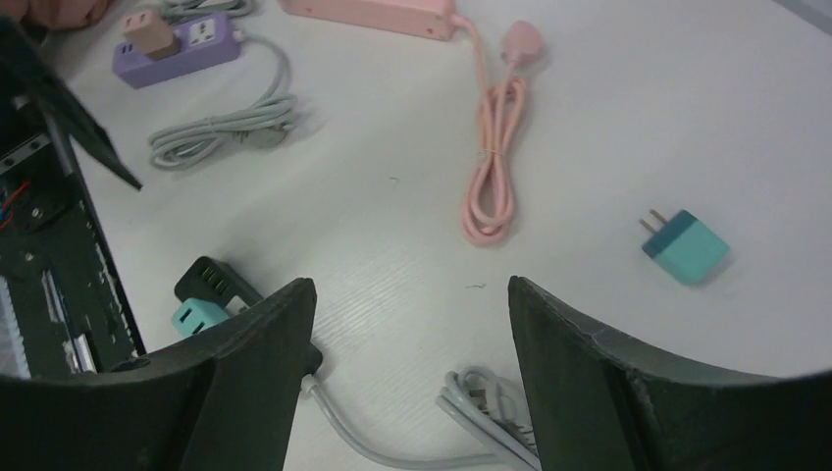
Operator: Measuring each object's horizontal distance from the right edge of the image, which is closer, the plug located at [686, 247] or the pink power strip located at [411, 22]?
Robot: the plug
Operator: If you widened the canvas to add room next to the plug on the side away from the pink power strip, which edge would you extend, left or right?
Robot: right
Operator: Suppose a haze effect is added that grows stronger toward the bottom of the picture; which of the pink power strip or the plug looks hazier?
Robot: the plug
